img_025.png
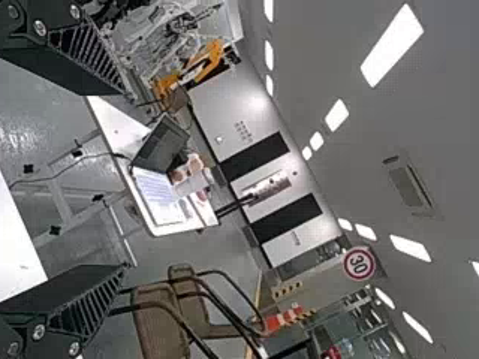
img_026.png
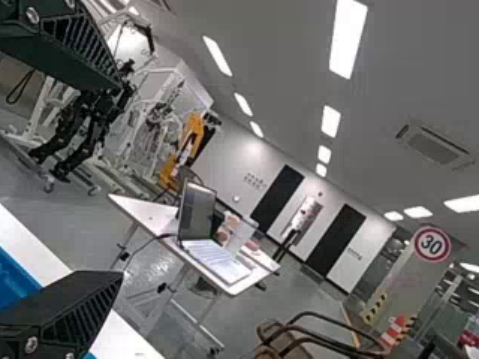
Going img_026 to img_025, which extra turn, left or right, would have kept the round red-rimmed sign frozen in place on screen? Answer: left
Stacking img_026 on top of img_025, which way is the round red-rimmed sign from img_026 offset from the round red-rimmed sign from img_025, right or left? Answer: right
